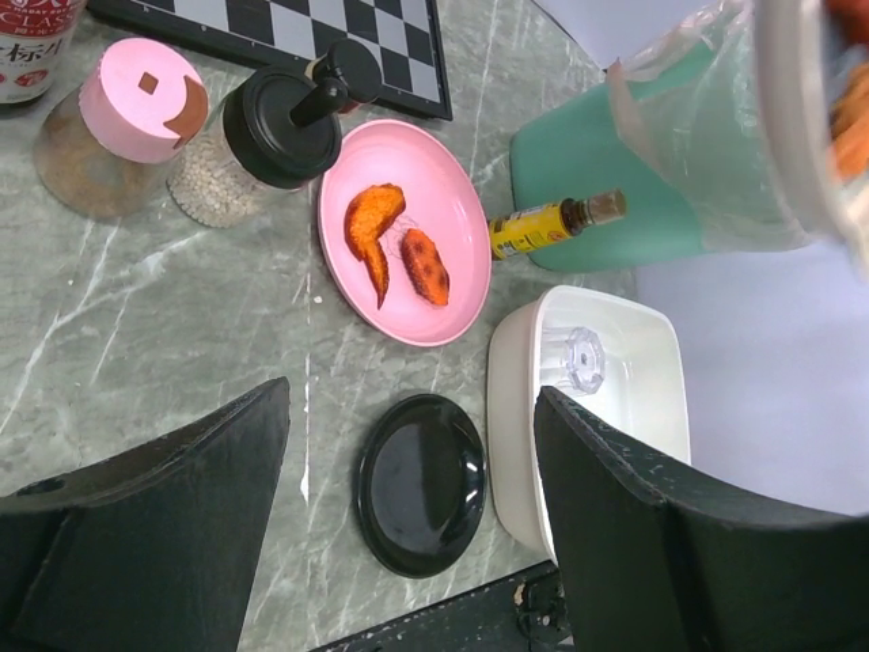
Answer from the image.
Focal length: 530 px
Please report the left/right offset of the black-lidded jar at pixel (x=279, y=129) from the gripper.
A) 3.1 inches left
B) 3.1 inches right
A)
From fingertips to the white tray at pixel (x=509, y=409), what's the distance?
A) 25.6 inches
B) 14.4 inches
B)
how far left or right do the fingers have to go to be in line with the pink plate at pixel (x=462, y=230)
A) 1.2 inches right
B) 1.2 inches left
A)
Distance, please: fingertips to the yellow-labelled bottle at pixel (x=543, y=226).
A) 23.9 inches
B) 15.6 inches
B)
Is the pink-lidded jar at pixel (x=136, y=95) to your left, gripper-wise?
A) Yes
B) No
A)
